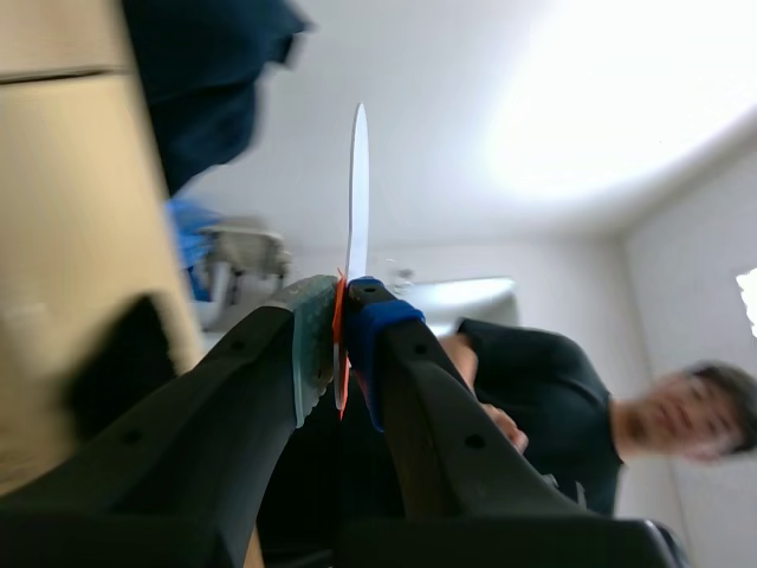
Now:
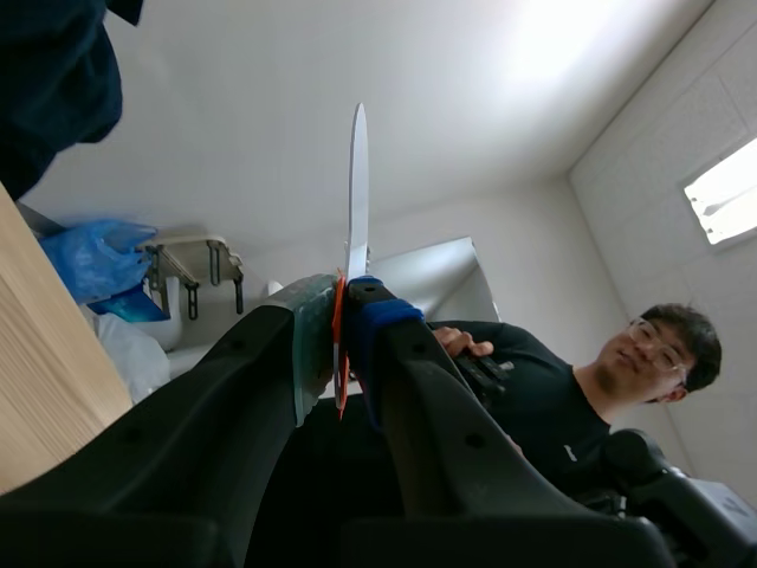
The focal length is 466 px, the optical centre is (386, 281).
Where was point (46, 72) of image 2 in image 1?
[214, 112]
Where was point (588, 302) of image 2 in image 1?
[616, 366]
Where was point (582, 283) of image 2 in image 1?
[614, 346]
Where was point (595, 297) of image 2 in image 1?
[624, 362]
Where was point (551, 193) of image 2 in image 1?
[600, 251]
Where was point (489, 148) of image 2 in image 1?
[549, 199]
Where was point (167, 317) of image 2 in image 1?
[210, 299]
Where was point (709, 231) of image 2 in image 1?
[752, 324]
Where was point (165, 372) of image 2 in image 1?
[200, 352]
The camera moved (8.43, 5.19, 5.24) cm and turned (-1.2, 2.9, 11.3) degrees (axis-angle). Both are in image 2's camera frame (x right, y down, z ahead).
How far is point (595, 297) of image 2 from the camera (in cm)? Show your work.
In image 1: (624, 362)
Lens distortion: small
Corrected for the turn = (624, 362) rotated by (1.2, -2.9, -11.3) degrees = (604, 306)
Shift in x = 604 - 595 = 9 px, too small to triangulate
Depth ≈ 257.2 cm
